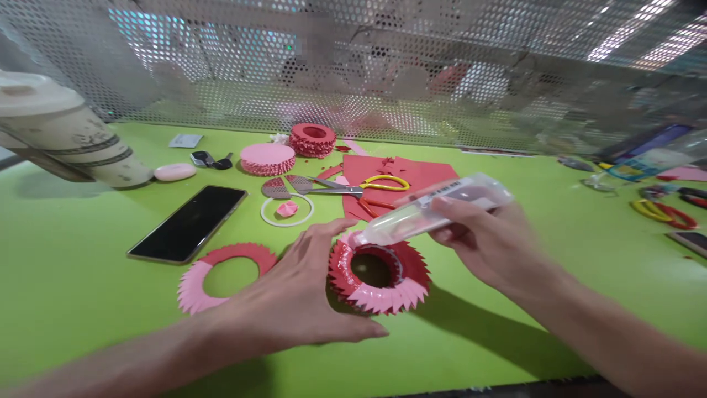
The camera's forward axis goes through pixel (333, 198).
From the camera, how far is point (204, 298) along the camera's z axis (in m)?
0.193

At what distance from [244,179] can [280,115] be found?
0.359m

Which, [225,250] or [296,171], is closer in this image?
[225,250]

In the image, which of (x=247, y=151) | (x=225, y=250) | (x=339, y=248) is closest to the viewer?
(x=339, y=248)

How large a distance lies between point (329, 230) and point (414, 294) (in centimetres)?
11.8

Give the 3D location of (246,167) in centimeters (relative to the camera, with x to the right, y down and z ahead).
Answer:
(-17.8, -8.4, 35.4)

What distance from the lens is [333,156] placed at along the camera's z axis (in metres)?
0.449

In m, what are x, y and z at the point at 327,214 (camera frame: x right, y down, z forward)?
(-0.010, 0.037, 0.309)

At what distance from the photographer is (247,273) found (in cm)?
21.6

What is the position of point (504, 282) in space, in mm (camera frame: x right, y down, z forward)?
(150, 98, 154)

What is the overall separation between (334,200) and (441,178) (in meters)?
0.290

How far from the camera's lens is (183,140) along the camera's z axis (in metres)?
0.410

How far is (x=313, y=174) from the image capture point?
38.2 cm

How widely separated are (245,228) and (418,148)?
1.790ft

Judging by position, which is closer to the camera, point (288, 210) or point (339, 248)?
point (339, 248)

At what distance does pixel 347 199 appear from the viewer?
339 mm

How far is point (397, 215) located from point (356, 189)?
18.0cm

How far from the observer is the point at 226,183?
0.337 metres

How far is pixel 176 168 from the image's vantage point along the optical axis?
1.067 feet

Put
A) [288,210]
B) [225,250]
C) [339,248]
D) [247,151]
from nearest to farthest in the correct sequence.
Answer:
[339,248] < [225,250] < [288,210] < [247,151]

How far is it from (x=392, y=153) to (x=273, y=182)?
0.347 meters

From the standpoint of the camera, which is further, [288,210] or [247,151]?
[247,151]

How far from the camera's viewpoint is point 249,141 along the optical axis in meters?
0.464
